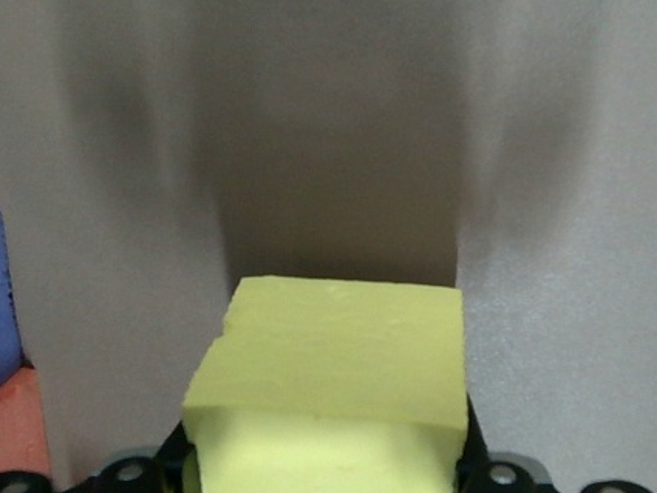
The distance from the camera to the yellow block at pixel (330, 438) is 0.13 m.
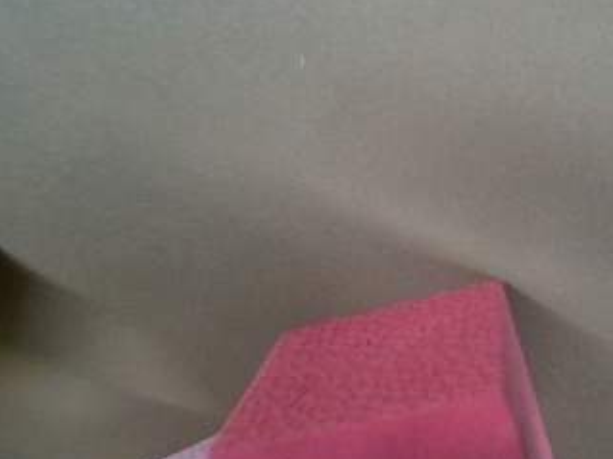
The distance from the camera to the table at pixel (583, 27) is 0.16 m.
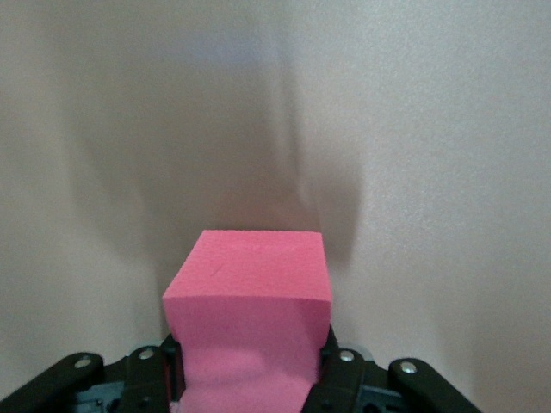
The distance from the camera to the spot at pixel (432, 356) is 0.18 m.
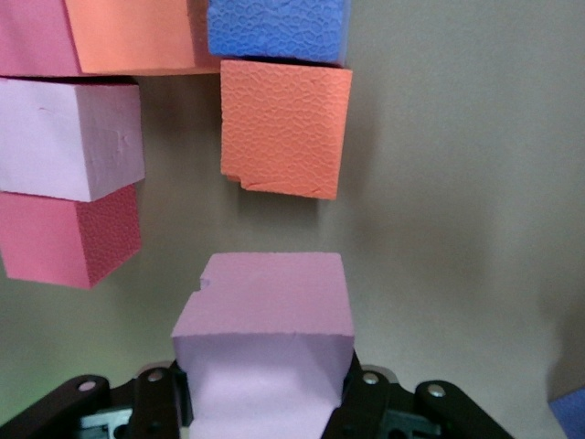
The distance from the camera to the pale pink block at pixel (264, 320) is 0.12 m.
